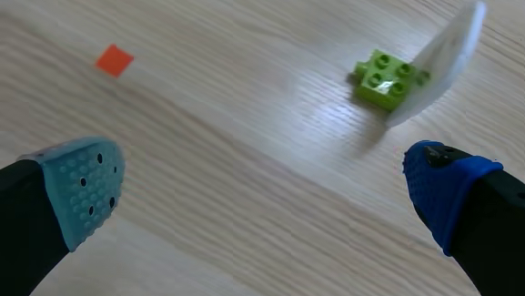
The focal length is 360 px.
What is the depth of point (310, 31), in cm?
28.2
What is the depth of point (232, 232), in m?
0.241
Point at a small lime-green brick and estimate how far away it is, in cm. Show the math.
Pixel: (385, 77)
Endpoints: (372, 102), (392, 56)
Span in the image = √((392 - 372)² + (102 - 56)²) = 50 px
Real span ≈ 3.6 cm
Depth = focal length · real span / span in the image = 360 · 3.6 / 50 = 25.9 cm
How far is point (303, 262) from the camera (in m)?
0.244
